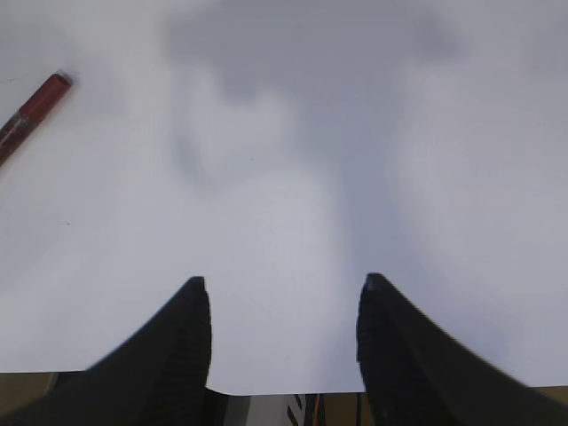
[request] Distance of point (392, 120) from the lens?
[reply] 276 mm
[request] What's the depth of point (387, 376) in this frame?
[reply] 94 mm
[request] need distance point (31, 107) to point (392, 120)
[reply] 225 mm
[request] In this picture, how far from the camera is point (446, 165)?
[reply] 282 mm
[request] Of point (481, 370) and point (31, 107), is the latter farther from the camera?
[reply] yes
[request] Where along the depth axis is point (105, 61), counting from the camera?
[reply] 274 mm
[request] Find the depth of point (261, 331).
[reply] 314 mm
